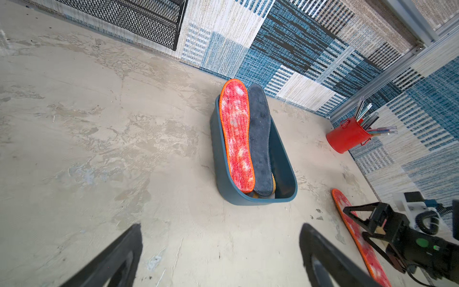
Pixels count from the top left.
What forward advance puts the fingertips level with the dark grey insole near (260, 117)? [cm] approx. 31.5 centimetres
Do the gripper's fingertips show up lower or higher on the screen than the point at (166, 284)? higher
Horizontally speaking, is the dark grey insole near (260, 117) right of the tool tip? yes
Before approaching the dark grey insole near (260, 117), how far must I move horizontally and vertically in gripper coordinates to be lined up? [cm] 9.5 centimetres right / 4.5 centimetres down
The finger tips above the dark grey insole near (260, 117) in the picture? no
